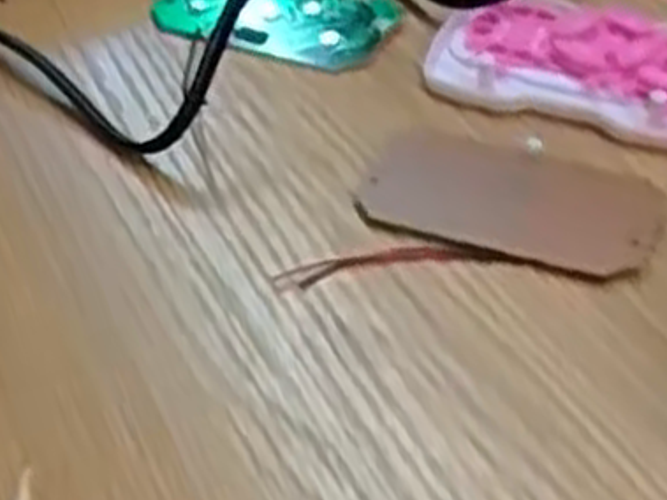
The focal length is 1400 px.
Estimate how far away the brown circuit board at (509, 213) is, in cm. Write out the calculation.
Edge pixels: (369, 166), (659, 239)
True size ≈ 7.6 cm
Size in the image = √((659 − 369)² + (239 − 166)²) = 299 px
Distance from the camera = focal length × true size / size in the image = 1400 × 7.6 / 299 = 35.6 cm
